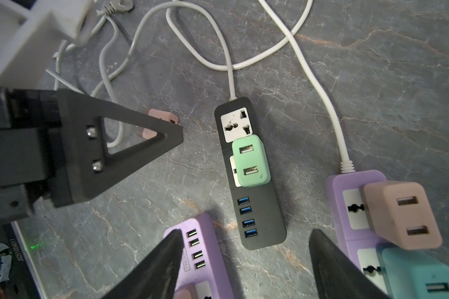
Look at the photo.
Given the location of the teal plug @ x=420, y=274, what camera-frame translation (left/right, up/down, forward/back) would bring the green plug @ x=251, y=162 to it? I need it in centimeters.
=> Right 10.8 centimetres, down 6.4 centimetres, back 3.8 centimetres
If only the gripper can move, must it move right to line up with the black power strip?
=> Yes
Against the green plug @ x=251, y=162, is the black power strip down or up in the picture?
=> Down
Answer farther or closer: relative to the camera, which way must the teal plug @ x=420, y=274 move to reach the black power strip?
=> Farther
